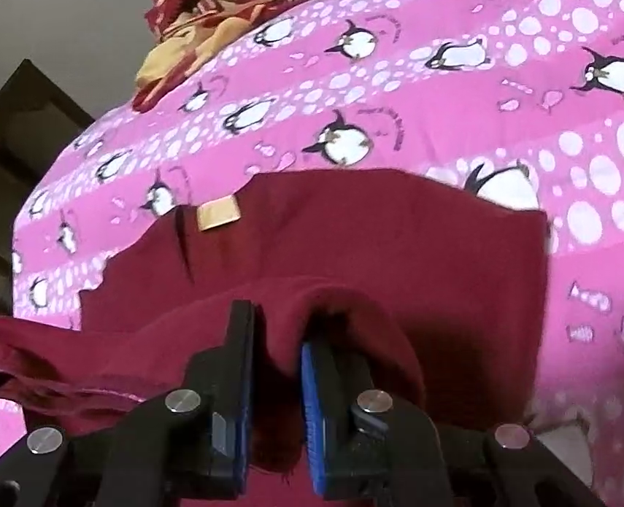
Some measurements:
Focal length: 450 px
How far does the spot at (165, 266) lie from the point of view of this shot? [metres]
~0.380 metres
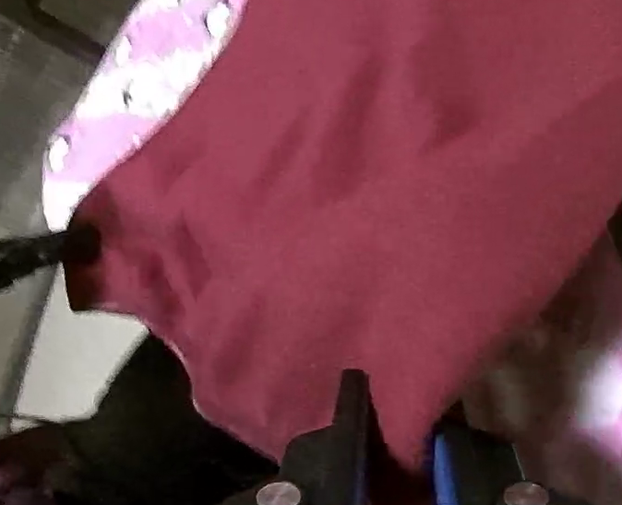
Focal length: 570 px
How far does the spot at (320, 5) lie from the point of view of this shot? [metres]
~0.318 metres
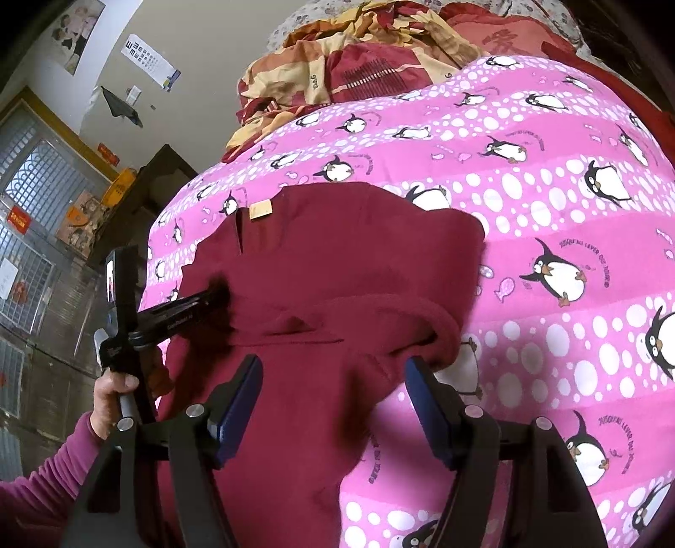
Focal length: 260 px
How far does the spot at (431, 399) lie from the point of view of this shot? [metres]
~0.081 metres
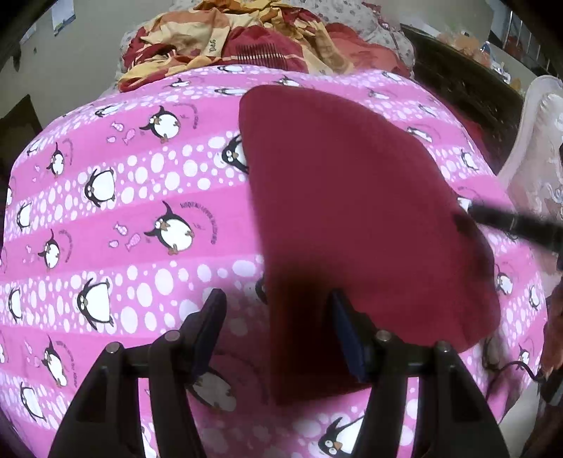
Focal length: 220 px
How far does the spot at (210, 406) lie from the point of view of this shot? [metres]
~0.116 metres
